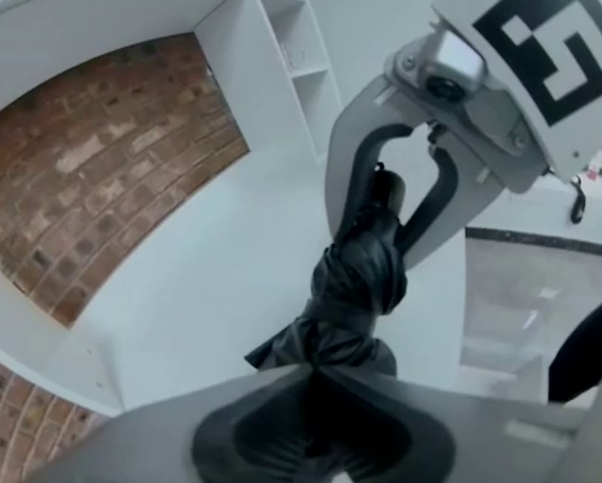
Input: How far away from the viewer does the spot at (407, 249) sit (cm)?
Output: approx. 14.4 cm
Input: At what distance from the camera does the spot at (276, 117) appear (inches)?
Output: approx. 21.6 in
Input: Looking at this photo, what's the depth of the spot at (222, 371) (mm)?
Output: approx. 241 mm
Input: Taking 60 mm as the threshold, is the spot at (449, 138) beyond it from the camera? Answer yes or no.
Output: yes
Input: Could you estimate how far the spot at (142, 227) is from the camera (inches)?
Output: approx. 19.1 in
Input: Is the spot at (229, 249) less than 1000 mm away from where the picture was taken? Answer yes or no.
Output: yes
